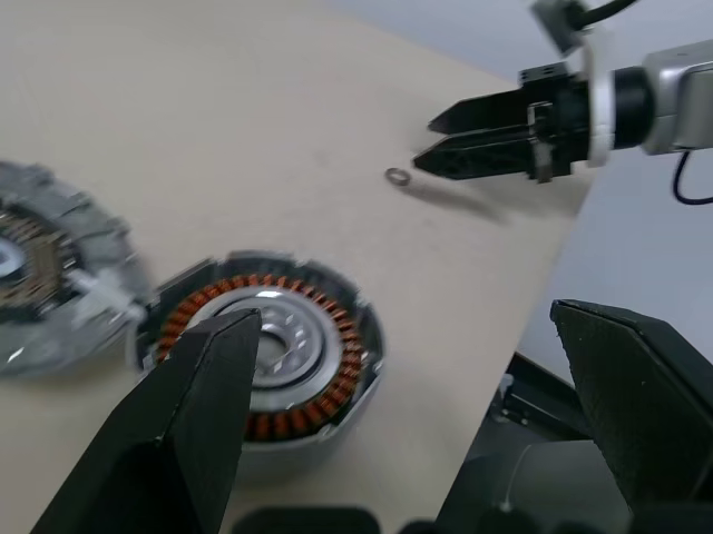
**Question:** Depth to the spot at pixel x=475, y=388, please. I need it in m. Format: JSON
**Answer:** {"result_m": 0.199}

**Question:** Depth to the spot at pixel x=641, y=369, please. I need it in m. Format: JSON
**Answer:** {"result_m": 0.071}

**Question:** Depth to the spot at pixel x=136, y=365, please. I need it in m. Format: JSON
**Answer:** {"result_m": 0.135}

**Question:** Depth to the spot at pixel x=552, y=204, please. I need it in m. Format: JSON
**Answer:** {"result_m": 0.342}

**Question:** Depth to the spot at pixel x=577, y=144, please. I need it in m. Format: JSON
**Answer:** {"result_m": 0.256}

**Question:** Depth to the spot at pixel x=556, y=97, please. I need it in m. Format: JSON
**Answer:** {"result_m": 0.255}

